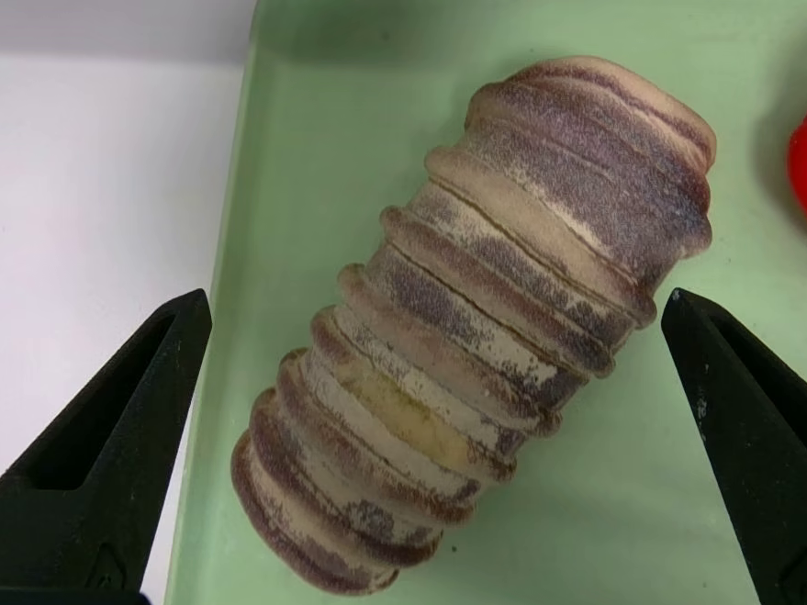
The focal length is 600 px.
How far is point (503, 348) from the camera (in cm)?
13.7
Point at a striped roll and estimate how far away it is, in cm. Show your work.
Pixel: (471, 321)
Edge pixels: (285, 563), (657, 87)
Size in pixels = √((657 − 285)² + (563 − 87)²) = 604 px
Real size ≈ 14.9 cm
Depth = focal length × real size ÷ size in pixels = 600 × 14.9 ÷ 604 = 14.8 cm
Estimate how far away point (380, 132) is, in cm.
18.7
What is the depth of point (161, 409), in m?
0.094
